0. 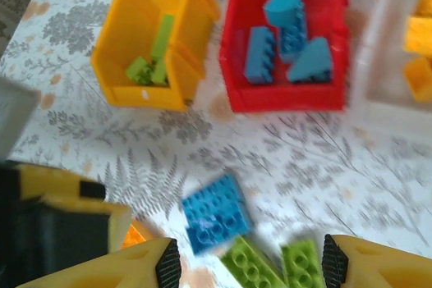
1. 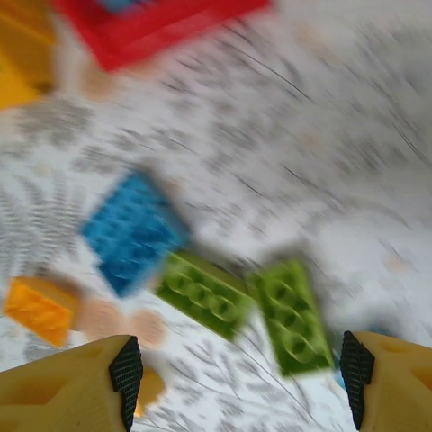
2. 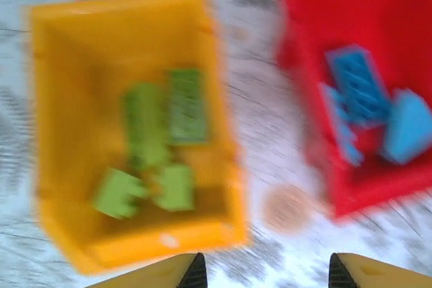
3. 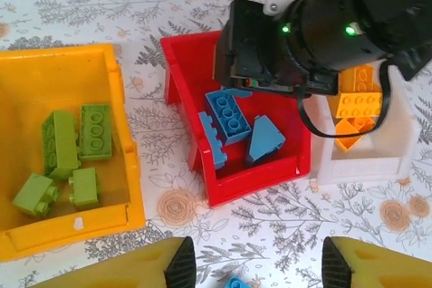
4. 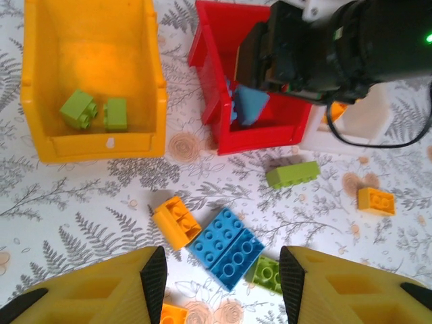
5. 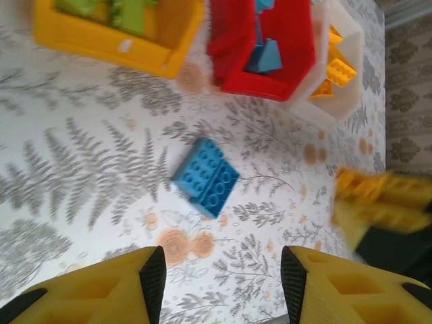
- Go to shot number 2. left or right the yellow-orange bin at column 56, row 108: Left.
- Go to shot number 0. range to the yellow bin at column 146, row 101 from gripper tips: 33.6 centimetres.
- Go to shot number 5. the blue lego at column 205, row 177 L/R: Left.
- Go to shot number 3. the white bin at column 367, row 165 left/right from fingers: 12.9 centimetres right.
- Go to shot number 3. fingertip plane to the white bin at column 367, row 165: 27.4 centimetres.
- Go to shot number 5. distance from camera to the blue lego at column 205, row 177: 29.5 centimetres.
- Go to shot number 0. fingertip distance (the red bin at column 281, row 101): 24.4 centimetres.
